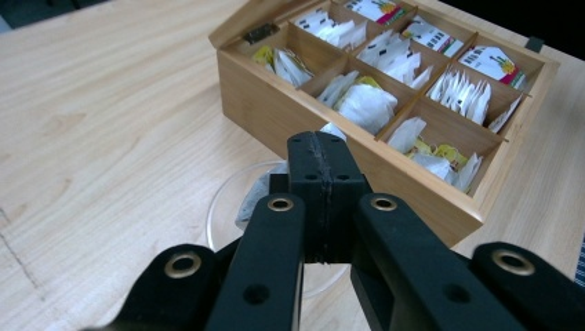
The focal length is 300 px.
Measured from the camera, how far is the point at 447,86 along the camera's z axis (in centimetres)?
24.4

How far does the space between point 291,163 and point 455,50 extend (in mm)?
286

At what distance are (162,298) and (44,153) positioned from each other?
277 millimetres

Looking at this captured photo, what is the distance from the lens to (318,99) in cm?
22.8

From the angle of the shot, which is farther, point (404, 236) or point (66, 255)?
point (66, 255)

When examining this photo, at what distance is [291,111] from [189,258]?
0.174 m

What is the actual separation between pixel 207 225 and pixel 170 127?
0.365ft

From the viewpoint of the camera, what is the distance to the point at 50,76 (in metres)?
0.309

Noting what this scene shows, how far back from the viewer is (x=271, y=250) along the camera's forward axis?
62 mm

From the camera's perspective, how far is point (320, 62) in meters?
0.279

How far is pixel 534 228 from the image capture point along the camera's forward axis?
0.258 m

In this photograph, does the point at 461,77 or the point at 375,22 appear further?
the point at 375,22

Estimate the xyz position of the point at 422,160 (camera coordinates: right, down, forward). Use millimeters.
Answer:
(104, -3, 236)

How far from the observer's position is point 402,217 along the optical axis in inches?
2.88

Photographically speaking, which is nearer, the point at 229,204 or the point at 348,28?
the point at 229,204

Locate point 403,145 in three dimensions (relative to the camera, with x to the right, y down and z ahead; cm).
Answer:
(8.9, -1.5, 23.7)

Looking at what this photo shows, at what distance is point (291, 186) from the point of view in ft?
0.284
